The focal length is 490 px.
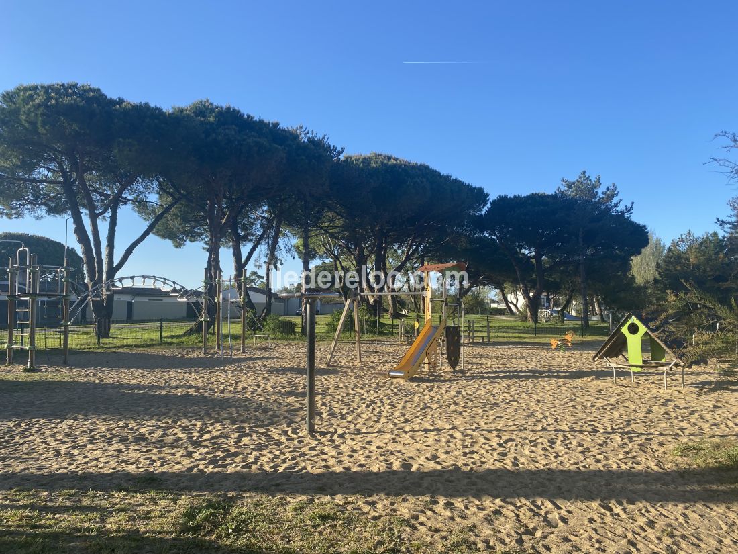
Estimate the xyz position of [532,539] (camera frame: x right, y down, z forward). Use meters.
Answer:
(1.08, 1.73, 3.23)

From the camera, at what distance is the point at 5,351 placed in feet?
48.2

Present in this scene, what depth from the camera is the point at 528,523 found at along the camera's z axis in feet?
11.4

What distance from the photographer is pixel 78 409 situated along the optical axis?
7.23 m

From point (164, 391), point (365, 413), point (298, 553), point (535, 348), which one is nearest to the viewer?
point (298, 553)

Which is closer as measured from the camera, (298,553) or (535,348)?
(298,553)

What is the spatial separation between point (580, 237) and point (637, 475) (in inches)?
1276

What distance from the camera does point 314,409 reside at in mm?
6652

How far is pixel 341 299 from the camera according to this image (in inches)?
1487

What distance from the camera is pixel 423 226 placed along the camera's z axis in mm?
33875

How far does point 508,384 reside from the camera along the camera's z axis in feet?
32.3

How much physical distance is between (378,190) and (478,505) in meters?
26.9

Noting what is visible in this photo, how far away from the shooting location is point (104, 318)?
795 inches

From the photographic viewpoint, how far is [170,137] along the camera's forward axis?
70.9ft

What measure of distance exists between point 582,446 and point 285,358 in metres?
9.98

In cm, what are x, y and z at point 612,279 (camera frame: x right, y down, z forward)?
(1610, 13, 3241)

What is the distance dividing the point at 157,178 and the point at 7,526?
78.4 feet

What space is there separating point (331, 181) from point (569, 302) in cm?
2700

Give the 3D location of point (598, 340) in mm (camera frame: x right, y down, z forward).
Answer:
(10341, 2877, 22156)

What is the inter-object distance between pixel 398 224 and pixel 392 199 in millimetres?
3366

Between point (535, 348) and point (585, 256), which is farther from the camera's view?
point (585, 256)

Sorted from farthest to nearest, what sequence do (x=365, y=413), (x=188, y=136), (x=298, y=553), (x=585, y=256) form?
(x=585, y=256) > (x=188, y=136) > (x=365, y=413) > (x=298, y=553)

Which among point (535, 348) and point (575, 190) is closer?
point (535, 348)
